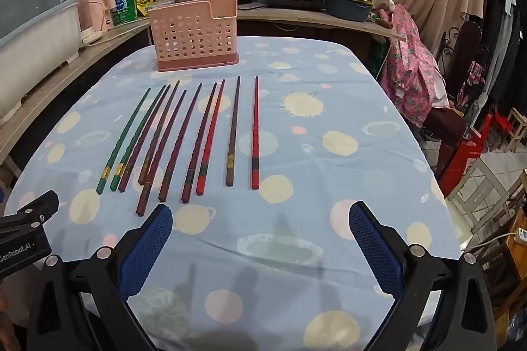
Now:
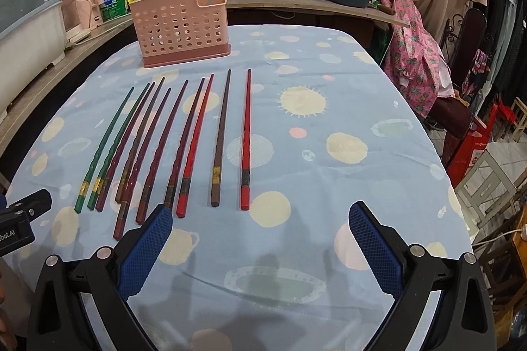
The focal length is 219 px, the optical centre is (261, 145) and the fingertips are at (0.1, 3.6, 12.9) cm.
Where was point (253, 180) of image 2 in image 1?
[262, 166]
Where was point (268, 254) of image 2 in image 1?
[274, 225]
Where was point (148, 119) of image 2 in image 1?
[166, 116]
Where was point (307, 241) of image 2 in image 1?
[306, 215]
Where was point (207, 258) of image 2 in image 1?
[222, 228]
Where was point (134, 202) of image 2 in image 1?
[157, 183]
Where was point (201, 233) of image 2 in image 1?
[217, 207]
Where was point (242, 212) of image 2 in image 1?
[253, 191]
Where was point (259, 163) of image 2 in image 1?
[266, 153]
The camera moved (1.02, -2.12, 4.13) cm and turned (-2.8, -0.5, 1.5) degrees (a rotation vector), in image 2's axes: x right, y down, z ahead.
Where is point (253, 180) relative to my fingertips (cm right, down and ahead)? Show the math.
In image 1: (262, 166)
Lens distortion: small
With the camera's turn undone = (262, 166) rotated by (2.8, 0.5, -1.5) degrees = (264, 155)
Shift in y = 155 - 180 = -25 px
Pixels from centre = 155 - 145 = 10 px
Depth = (focal length * move down - pixels from centre * move ahead) / shift = (219 * (-2.12) - 10 * 4.13) / (-25) = (-464.28 - 41.3) / (-25) = -505.58 / (-25) = 20.2 cm
Right of the camera = (x - centre x) * depth / focal length = (253 - 261) * 20.2 / 219 = -0.7 cm
Down from the camera = (y - centre y) * depth / focal length = (180 - 145) * 20.2 / 219 = 3.2 cm
From the fingertips = (right, down, depth) - fingertips = (-0.7, 3.2, 20.2) - (0.1, 3.6, 12.9) = (-0.8, -0.4, 7.3) cm
Between the fingers? no
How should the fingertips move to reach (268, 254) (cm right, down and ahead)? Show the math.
In image 1: (274, 225)
Lens distortion: too large to triangulate
Depth ~ 15.4 cm
Right of the camera ~ 0.5 cm
Down from the camera ~ 8.4 cm
From the fingertips = (right, down, depth) - fingertips = (0.5, 8.4, 15.4) - (0.1, 3.6, 12.9) = (0.4, 4.8, 2.5) cm
Between the fingers? no
